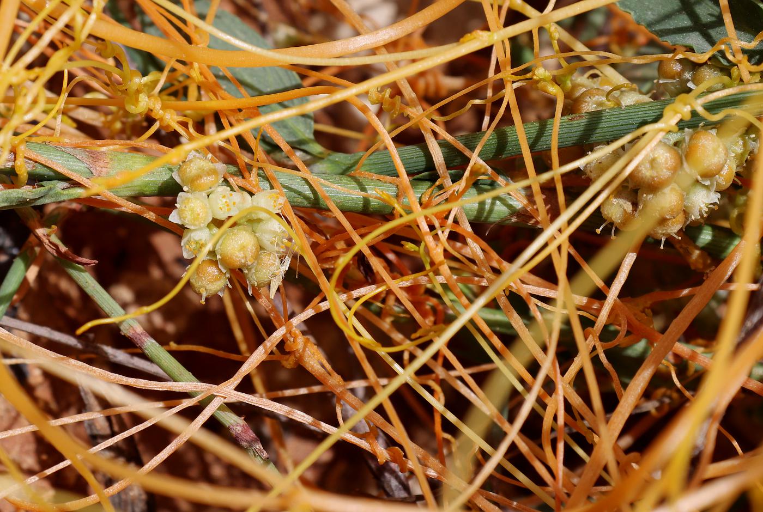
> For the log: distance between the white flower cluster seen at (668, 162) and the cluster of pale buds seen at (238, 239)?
2.3 cm
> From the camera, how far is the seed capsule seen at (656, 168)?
5.0 cm
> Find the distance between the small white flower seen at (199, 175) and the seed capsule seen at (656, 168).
2.5 cm
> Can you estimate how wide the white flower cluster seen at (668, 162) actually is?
1.0 cm
